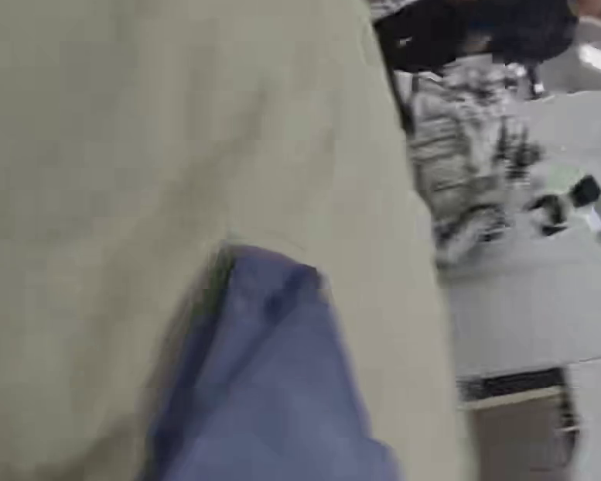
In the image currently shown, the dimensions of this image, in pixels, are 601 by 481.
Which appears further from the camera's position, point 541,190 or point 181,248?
point 541,190

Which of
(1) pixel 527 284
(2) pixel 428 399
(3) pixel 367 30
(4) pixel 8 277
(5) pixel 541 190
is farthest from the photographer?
(1) pixel 527 284

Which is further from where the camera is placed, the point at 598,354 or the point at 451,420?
the point at 598,354

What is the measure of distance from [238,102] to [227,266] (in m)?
0.09

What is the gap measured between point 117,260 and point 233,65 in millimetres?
136

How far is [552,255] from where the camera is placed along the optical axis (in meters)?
3.43

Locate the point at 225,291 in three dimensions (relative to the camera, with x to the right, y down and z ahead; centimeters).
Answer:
(-2.9, 1.9, 16.5)

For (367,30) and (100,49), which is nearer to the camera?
(100,49)

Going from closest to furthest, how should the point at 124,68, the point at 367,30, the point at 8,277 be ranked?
the point at 8,277
the point at 124,68
the point at 367,30

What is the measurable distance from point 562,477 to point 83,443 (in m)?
1.49

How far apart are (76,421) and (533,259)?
3.97 metres

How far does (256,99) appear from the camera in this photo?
9.15 inches

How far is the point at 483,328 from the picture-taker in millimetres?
3192

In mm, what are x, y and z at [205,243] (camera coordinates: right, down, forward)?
(-35, 1, 162)

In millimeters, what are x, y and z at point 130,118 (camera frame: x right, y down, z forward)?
(-55, -40, 133)

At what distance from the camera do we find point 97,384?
3.95 inches

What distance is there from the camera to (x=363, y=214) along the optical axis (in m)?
0.44

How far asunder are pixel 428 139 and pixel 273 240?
4623 millimetres

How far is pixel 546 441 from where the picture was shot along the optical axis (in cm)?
122.0

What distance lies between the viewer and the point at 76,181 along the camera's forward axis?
10.8cm

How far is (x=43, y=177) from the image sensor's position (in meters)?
0.10

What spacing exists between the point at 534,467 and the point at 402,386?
1100mm

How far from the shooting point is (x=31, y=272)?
91 mm
